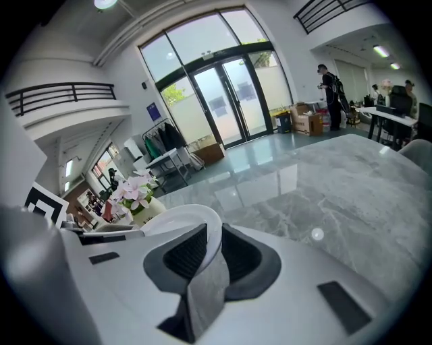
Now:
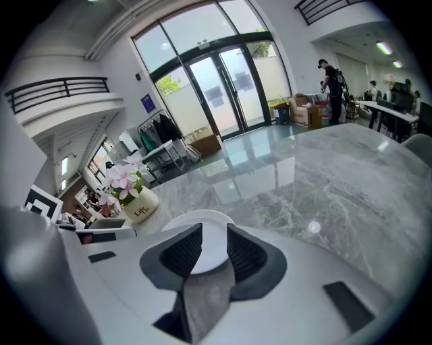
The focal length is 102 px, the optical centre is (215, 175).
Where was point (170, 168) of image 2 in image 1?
[173, 175]
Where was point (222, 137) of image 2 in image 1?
[225, 146]
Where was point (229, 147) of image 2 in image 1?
[231, 156]
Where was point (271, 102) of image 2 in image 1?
[273, 111]
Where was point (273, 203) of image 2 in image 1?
[272, 216]
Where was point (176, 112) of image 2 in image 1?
[180, 121]
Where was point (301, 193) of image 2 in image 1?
[297, 207]
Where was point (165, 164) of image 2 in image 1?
[169, 171]
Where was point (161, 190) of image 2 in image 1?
[168, 200]
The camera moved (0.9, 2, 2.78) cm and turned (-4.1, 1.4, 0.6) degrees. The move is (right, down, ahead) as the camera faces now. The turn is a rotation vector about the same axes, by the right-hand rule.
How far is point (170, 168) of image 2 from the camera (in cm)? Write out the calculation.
Same point in image 1: (173, 175)
Lens distortion: small
With the camera's turn undone = (173, 175) rotated by (4.1, -1.4, -0.6) degrees = (170, 168)
Disparity in x = 170 - 170 = 0 px, too small to triangulate
Depth by eye ≈ 262.4 cm
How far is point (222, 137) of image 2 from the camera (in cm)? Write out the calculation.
Same point in image 1: (225, 146)
Lens distortion: small
With the camera's turn undone = (225, 146) rotated by (4.1, -1.4, -0.6) degrees = (222, 138)
Disparity in y = 138 - 137 = 1 px, too small to triangulate
Depth by eye ≈ 284.2 cm
